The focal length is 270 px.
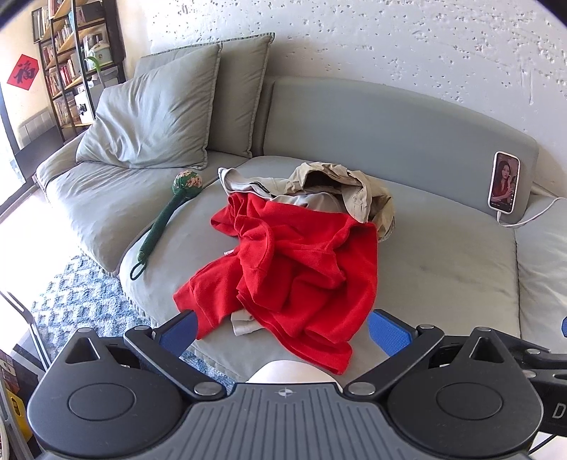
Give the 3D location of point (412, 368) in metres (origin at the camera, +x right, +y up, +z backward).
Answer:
(0.039, -0.038, -0.068)

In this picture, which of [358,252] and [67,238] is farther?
[67,238]

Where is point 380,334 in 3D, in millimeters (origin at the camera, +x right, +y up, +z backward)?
(47, -44, -123)

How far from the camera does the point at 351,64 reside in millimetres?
705

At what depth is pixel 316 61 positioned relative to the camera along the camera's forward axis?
29.77 inches

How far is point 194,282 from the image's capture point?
0.382 meters

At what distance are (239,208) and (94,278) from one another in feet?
3.076

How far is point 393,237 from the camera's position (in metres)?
0.523

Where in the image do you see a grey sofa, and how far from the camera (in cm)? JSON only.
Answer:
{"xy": [443, 255], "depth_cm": 47.9}

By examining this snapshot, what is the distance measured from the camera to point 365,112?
68.7 cm

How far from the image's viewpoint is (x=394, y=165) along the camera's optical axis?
69.0 centimetres

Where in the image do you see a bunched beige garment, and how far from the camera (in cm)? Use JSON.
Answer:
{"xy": [354, 191], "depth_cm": 35.0}

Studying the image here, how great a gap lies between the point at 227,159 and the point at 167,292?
22.29 inches

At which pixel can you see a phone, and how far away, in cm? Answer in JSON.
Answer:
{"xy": [503, 182], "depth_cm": 52.0}

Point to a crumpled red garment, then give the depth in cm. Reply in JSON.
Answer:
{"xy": [298, 262], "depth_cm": 34.5}

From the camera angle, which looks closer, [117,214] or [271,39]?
[117,214]

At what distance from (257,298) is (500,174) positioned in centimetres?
70.2

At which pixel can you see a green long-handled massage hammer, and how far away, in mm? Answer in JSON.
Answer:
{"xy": [167, 219], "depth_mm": 562}

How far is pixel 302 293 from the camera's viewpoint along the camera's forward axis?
347mm

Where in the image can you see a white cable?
(531, 219)

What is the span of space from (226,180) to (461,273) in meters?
0.488

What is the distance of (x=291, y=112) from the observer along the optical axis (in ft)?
2.629

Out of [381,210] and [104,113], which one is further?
[104,113]
